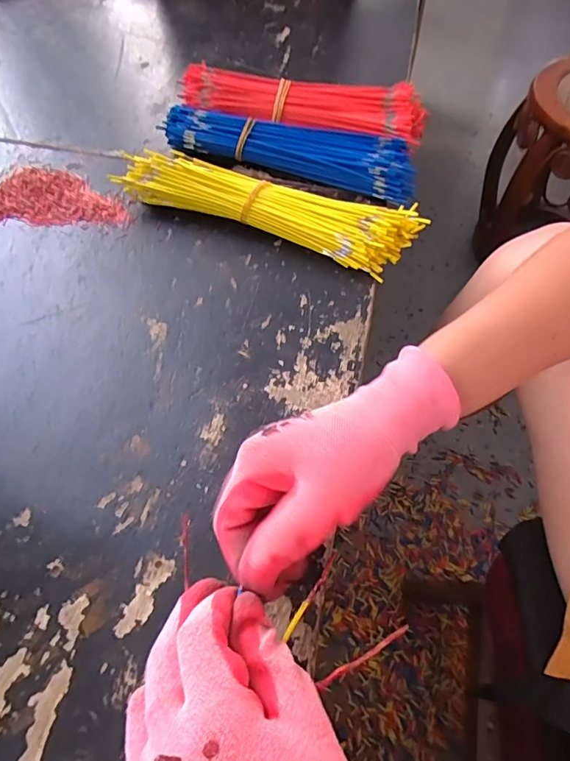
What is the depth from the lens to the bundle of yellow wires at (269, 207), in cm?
44.0
